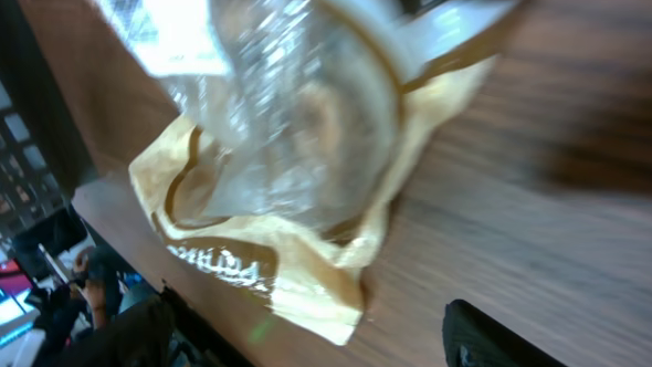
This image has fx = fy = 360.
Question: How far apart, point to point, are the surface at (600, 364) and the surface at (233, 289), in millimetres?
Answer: about 258 mm

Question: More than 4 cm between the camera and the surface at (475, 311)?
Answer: yes

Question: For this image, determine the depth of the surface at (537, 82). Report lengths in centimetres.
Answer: about 9.5 cm

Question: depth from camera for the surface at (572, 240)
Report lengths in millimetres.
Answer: about 108 mm

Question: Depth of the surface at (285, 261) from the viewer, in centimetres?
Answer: about 16.9 cm

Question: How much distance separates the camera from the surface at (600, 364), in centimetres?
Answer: about 12.0 cm

